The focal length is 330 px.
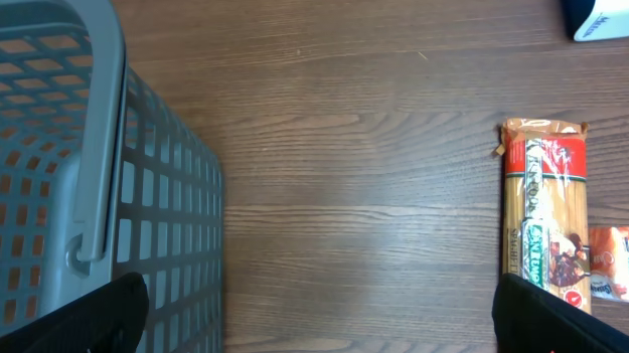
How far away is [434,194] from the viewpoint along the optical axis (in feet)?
1.353

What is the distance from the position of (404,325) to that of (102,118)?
37.6 centimetres

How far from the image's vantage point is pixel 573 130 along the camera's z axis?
0.380 m

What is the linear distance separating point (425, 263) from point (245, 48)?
1.279ft

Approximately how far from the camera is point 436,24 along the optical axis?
45.2 centimetres

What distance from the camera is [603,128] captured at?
401 mm

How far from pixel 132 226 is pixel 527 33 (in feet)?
1.686

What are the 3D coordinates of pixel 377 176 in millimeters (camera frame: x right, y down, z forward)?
(82, 0, 426)

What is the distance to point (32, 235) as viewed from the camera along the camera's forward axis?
41.1cm

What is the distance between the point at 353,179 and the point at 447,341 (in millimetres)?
223

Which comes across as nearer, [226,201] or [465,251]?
[465,251]

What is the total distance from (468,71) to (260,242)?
35.9 centimetres

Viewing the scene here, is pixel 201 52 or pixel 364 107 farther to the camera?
pixel 201 52

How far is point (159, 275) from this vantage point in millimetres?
241

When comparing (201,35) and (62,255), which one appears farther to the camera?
(201,35)

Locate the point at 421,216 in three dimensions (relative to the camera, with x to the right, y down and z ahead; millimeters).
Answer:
(134, 51, 410)

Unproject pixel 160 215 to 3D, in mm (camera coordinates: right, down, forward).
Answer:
(-116, 30, 246)

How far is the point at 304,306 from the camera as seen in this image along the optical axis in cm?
41.0

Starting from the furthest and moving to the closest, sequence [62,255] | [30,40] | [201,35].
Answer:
[201,35]
[62,255]
[30,40]

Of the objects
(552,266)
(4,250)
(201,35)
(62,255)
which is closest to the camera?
(552,266)

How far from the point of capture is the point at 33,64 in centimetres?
27.1

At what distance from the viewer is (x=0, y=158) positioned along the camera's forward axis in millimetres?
369

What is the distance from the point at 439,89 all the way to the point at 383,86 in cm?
7.3
